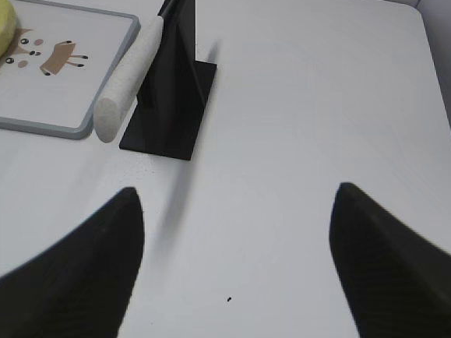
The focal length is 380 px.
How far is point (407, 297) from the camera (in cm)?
7.3
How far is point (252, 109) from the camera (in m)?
0.466
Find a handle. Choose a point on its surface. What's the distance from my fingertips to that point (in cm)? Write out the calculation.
Where the fingertips would meet: pixel (240, 216), depth ≈ 12.1 cm
Handle: pixel (114, 100), depth ≈ 25.9 cm
Ahead = object depth − fingertip depth = 25.9 − 12.1 = 13.8 cm
Right of the fingertips ≈ -8.6 cm
Down from the fingertips ≈ -5.0 cm
Distance = √(ahead² + right² + down²) = √(13.8² + (-8.6)² + (-5.0)²) = 17.0 cm
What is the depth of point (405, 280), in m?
0.074
